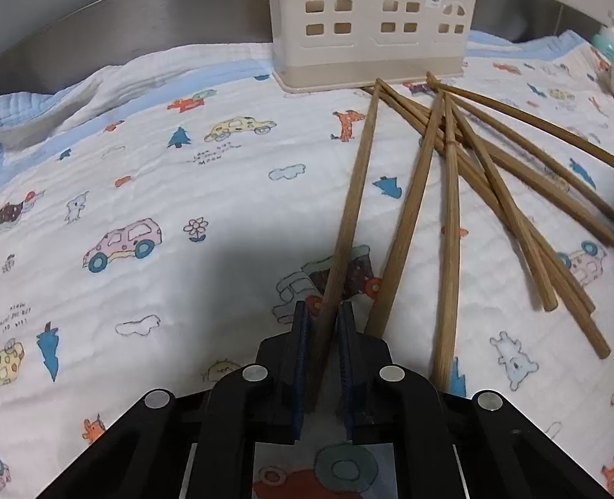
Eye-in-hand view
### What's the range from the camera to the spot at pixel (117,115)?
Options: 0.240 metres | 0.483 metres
0.240 metres

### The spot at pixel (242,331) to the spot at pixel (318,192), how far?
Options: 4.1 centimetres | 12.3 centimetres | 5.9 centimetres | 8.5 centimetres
8.5 centimetres

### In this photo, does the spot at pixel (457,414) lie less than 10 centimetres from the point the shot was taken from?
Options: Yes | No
Yes

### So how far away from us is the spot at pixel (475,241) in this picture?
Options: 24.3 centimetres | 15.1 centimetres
15.1 centimetres

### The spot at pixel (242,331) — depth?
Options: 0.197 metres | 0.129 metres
0.129 metres

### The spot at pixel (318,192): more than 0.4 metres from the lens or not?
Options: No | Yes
No

